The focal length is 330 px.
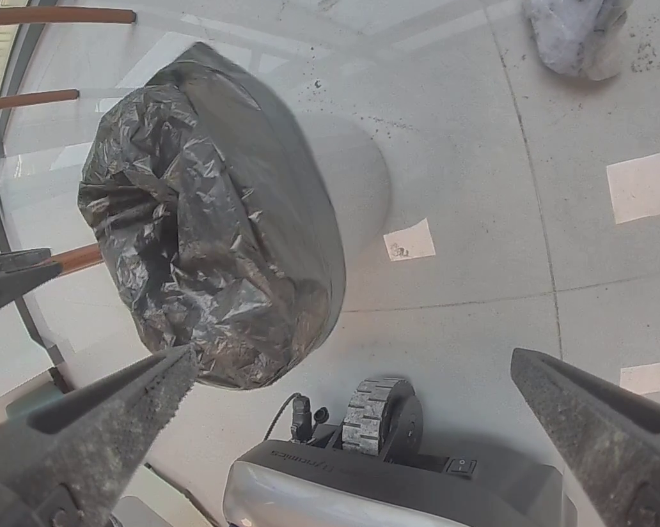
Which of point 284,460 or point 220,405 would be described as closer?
point 284,460

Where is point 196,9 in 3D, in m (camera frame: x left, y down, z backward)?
(0.223, -0.387, -0.408)

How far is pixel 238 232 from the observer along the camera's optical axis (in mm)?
165

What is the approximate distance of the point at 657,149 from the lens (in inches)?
8.69

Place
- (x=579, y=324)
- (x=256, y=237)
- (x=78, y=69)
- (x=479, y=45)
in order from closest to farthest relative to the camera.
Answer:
(x=256, y=237)
(x=479, y=45)
(x=579, y=324)
(x=78, y=69)

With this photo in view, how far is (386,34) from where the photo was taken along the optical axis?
304 mm

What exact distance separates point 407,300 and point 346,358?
6.42 inches

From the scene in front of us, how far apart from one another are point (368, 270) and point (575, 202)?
0.871ft

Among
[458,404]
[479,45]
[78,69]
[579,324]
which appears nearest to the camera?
[479,45]

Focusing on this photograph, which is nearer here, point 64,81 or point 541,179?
point 541,179

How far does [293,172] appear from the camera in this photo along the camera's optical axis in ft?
0.592

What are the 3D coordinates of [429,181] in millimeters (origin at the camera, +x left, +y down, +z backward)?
(-112, -90, -354)

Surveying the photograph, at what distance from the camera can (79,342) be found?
4.986ft

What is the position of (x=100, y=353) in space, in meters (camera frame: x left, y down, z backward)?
(1.025, 0.439, -1.345)

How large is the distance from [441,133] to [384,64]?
10.1cm

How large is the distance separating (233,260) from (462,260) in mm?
288

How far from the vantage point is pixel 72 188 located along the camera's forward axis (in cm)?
88.2

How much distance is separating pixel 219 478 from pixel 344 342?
1.061m

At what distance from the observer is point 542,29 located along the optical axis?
210 millimetres

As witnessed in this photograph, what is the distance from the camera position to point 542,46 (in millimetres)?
220

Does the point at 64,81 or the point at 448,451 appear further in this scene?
the point at 64,81

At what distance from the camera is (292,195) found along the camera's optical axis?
0.585 feet

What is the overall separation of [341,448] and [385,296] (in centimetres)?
20.9
